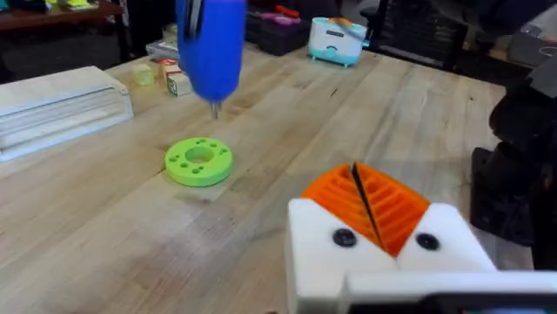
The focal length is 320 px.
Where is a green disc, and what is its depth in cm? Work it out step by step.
Location: (197, 158)
Edge pixels: (165, 162), (231, 162)
Span in pixels = 231 - 165 = 66 px
Physical span ~ 8.5 cm
Distance from the camera = focal length * physical span / span in pixels = 320 * 8.5 / 66 = 41.2 cm
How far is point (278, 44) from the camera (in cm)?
79.1
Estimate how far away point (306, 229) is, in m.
0.117
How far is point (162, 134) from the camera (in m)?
0.488
